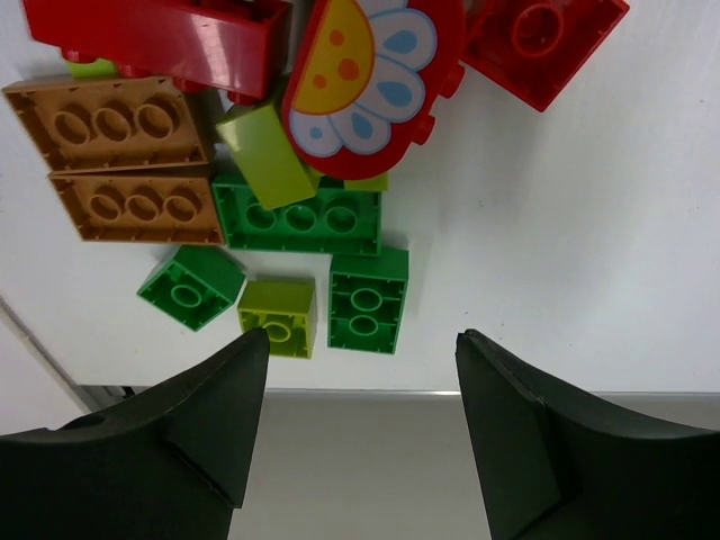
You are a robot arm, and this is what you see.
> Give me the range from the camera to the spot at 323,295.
215 millimeters
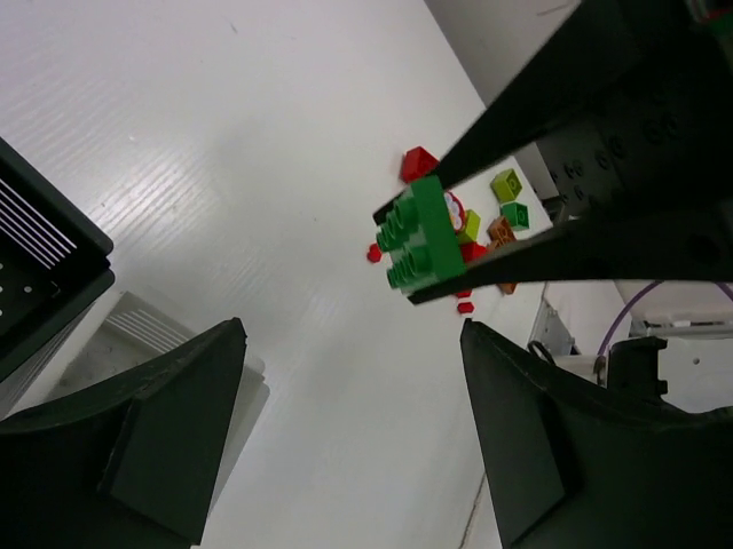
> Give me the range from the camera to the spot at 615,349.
498 millimeters
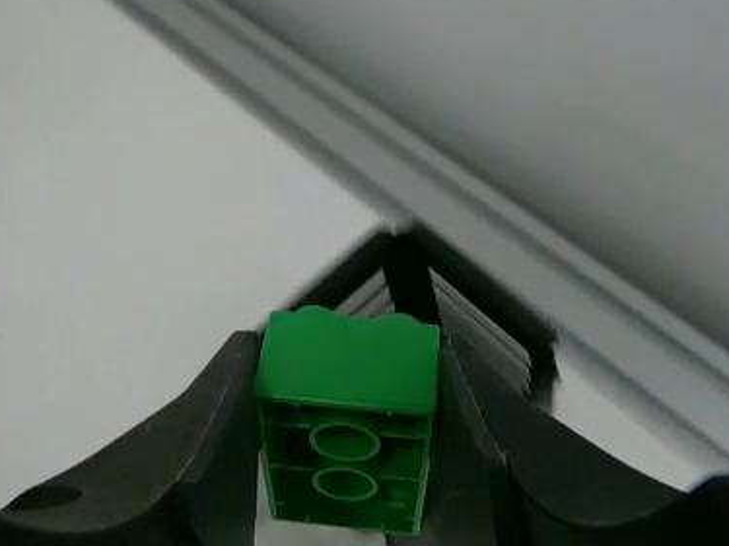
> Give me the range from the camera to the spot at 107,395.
381 millimeters
